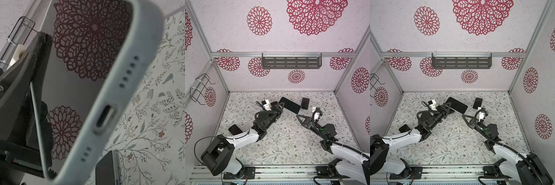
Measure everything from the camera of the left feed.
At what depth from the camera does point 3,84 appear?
0.214 m

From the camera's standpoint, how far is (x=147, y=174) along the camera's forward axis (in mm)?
517

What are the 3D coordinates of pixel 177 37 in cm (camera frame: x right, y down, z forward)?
(19.9, -13.0, 67.0)

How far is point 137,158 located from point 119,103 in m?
0.505

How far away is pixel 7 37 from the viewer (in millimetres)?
748

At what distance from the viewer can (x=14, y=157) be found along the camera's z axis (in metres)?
0.198

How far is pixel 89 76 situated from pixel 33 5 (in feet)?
2.455

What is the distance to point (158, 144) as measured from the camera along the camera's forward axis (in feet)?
1.750

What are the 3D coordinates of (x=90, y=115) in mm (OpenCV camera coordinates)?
(-2, 7, 85)

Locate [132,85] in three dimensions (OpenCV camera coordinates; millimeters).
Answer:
(11, -2, 83)

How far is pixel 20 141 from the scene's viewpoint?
196 mm

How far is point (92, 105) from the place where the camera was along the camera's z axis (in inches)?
3.37

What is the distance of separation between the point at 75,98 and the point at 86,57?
0.057 feet

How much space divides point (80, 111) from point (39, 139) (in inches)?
1.61

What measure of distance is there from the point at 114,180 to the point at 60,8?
47.0cm

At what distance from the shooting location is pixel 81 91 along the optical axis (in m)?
0.098

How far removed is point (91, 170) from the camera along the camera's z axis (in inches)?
3.60
